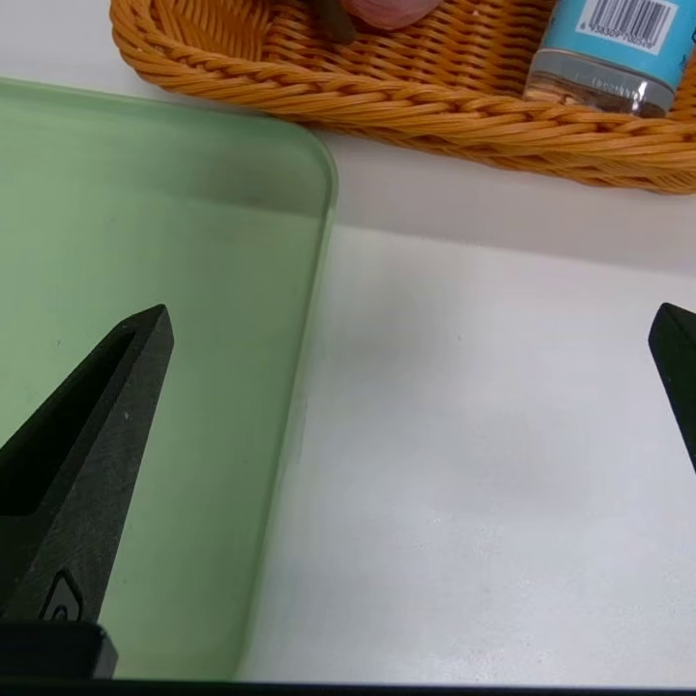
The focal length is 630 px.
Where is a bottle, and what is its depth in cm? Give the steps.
Pixel: (618, 44)
Edge pixels: (544, 37), (688, 60)
Apparent size = sqrt((688 - 544)^2 + (60 - 37)^2) = 146 px
True size: about 5.4 cm
Depth = focal length * true size / apparent size = 630 * 5.4 / 146 = 23.3 cm
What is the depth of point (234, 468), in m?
0.278
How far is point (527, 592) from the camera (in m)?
0.267
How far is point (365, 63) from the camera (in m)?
0.304
